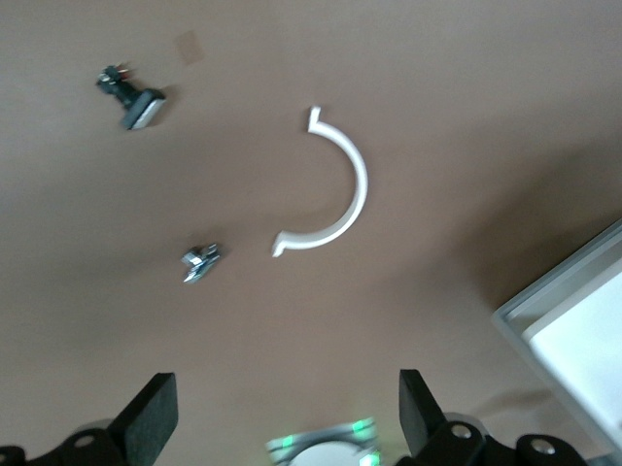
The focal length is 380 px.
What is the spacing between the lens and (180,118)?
1.421 feet

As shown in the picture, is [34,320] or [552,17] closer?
[552,17]

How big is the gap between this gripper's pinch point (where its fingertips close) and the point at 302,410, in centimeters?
54.0

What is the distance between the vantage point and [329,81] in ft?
1.409

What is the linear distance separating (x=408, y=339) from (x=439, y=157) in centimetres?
29.3

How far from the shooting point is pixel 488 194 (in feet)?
1.661

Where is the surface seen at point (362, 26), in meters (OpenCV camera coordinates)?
(0.052, -0.230, 0.409)

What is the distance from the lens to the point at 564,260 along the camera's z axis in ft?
1.846

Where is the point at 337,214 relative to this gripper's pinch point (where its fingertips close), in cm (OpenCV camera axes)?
(4.2, -9.3, 33.5)

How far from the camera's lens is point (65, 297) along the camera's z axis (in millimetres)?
519

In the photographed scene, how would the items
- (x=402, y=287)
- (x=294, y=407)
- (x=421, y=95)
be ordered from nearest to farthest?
(x=421, y=95)
(x=402, y=287)
(x=294, y=407)

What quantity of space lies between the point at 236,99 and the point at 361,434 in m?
0.608

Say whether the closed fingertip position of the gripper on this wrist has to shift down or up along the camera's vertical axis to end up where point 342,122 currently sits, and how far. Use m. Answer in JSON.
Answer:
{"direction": "up", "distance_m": 0.199}

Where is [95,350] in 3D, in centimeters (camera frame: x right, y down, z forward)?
(-32.8, 17.1, 56.1)

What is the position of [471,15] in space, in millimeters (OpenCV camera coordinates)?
(175, -246, 413)

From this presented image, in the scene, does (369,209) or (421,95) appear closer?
(421,95)

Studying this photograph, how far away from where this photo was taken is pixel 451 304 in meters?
0.579

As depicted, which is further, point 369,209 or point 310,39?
point 369,209

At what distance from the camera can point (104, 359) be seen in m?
0.569

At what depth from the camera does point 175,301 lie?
0.537 metres

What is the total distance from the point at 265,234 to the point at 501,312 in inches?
15.20

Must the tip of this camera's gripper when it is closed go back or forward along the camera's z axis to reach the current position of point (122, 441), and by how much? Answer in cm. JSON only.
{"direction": "back", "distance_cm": 5.2}

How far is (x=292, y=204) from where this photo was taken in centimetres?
48.8

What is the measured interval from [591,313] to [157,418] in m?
0.574

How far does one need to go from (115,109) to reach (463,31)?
402mm

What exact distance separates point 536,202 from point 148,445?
547 mm

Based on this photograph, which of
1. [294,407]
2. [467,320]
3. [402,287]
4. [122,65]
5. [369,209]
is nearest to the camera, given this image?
[122,65]
